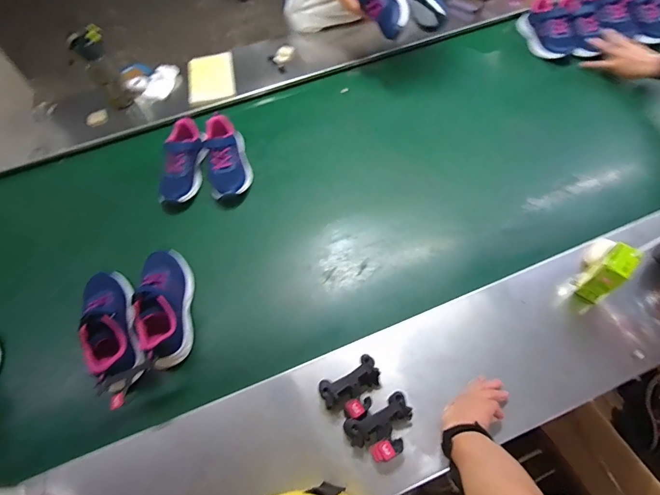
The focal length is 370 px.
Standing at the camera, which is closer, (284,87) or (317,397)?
(317,397)

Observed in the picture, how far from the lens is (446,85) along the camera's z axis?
109.1 cm

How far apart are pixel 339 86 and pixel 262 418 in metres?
0.906

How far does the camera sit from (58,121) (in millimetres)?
1073

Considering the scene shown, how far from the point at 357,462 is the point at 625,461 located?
625mm

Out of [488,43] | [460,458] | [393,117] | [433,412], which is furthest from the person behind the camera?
[488,43]

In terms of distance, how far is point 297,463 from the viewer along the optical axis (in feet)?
2.015

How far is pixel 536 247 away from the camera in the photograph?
82.7 centimetres

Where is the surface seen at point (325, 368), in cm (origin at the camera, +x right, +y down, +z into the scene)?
(-0.7, 21.6, 66.2)

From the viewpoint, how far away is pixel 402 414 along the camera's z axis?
1.955 ft

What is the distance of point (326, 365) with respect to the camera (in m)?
0.663

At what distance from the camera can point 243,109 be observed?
3.480 feet

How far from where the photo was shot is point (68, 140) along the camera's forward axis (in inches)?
39.65

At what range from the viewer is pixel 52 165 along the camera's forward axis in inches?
39.54

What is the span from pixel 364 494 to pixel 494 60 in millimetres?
1178

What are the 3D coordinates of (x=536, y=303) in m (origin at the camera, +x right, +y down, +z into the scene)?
(0.384, 0.104, 0.690)

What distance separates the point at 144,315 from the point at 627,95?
144.2 centimetres

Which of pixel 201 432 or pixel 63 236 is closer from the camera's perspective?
pixel 201 432

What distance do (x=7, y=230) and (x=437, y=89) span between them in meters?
1.295

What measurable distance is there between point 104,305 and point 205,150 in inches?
17.02

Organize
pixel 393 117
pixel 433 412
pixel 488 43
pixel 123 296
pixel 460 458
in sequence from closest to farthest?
1. pixel 460 458
2. pixel 433 412
3. pixel 123 296
4. pixel 393 117
5. pixel 488 43

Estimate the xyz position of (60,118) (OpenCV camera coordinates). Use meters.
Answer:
(-0.780, -0.374, 1.072)

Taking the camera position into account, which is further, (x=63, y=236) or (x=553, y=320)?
(x=63, y=236)
